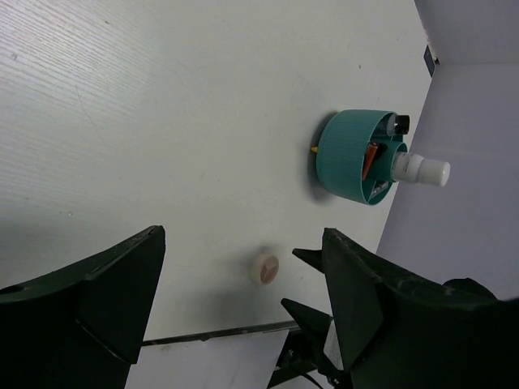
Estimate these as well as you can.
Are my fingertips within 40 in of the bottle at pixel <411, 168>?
yes
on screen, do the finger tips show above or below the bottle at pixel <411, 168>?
below
